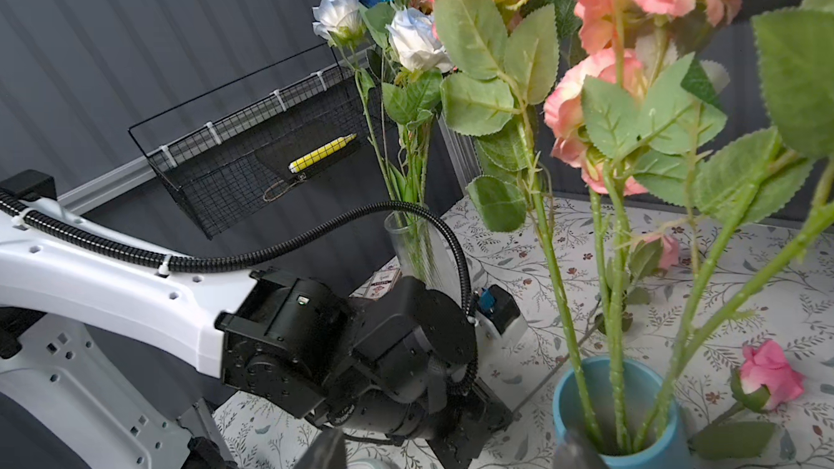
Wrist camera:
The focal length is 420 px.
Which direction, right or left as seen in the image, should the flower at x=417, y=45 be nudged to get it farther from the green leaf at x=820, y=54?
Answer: left
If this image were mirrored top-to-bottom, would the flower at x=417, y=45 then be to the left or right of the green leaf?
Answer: left
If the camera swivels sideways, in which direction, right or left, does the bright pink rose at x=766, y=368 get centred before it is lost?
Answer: right
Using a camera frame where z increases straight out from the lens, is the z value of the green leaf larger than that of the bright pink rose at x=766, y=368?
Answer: no
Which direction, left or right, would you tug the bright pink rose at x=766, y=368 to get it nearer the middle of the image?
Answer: left
